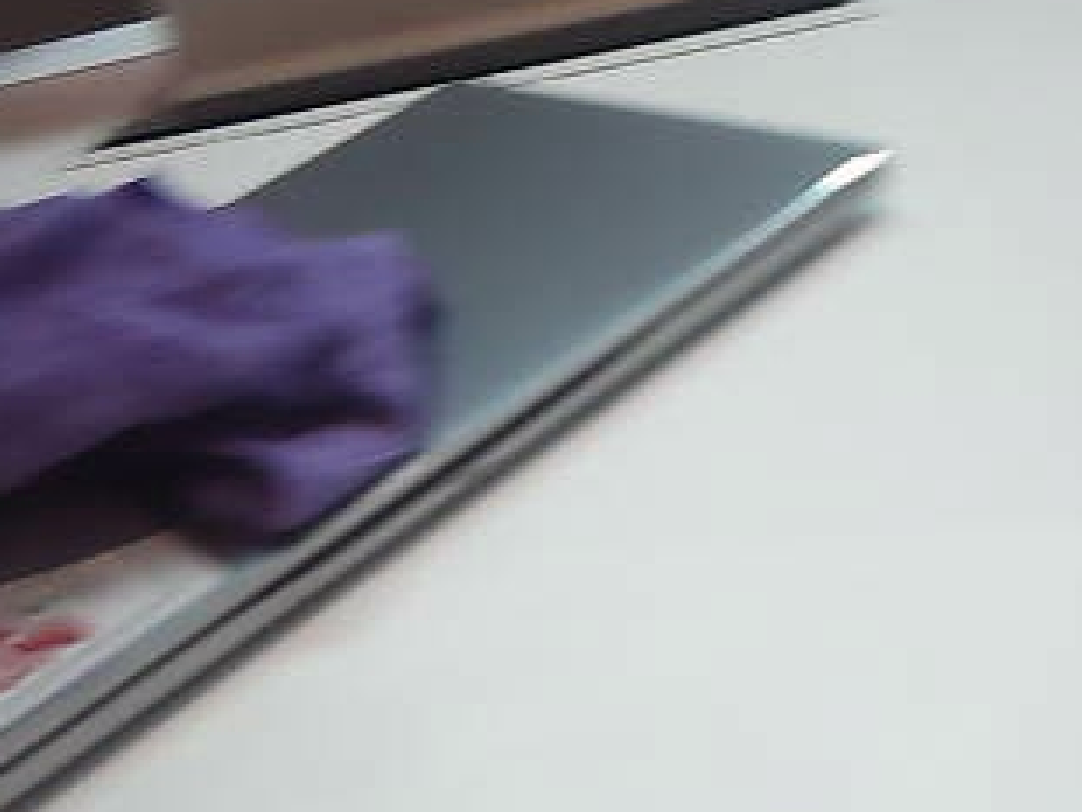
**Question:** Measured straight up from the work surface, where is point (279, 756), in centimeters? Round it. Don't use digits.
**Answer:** zero centimetres

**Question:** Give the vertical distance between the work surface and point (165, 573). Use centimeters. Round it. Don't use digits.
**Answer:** two centimetres

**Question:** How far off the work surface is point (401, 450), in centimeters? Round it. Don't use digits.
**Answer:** two centimetres

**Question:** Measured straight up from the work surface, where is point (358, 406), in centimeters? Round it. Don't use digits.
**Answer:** three centimetres

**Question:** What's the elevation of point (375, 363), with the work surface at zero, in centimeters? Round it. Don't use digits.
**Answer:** four centimetres

